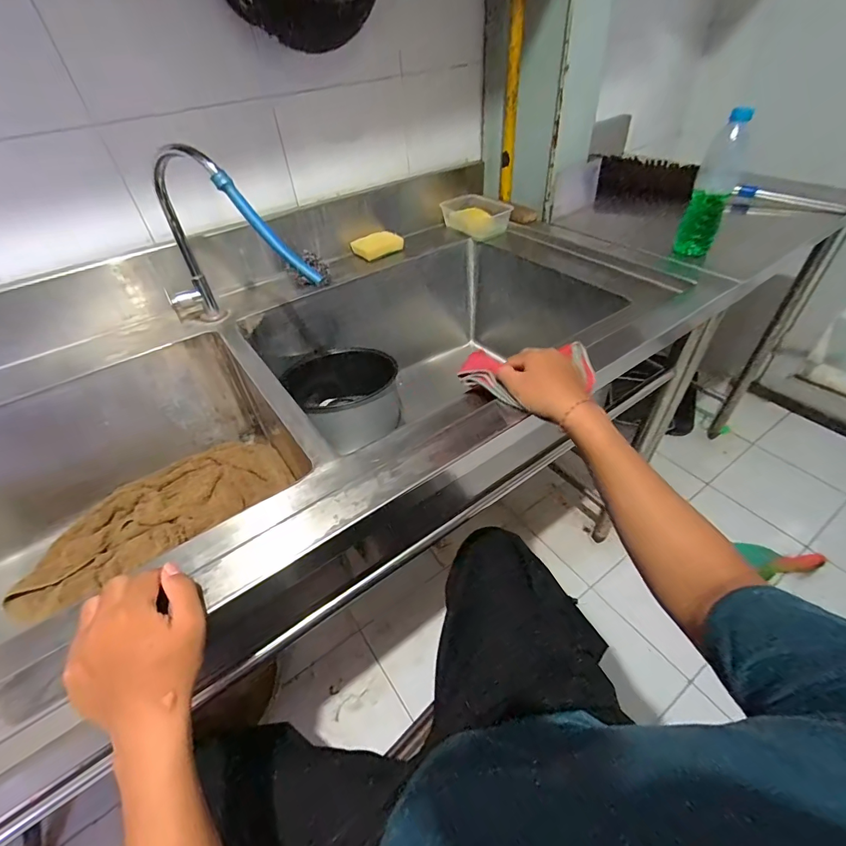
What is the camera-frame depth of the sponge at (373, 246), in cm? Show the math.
Edge pixels: (353, 254), (401, 236)
Real span across the view ~ 11.8 cm
Apparent span = sqrt((401 - 353)**2 + (254 - 236)**2) = 51 px
Focal length ~ 420 px
Depth = focal length * real span / apparent span = 420 * 11.8 / 51 = 97.2 cm
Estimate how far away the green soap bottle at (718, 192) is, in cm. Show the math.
Edge pixels: (747, 106), (683, 258)
Real span across the view ~ 29.7 cm
Apparent span = sqrt((747 - 683)**2 + (258 - 106)**2) = 165 px
Depth = focal length * real span / apparent span = 420 * 29.7 / 165 = 75.6 cm
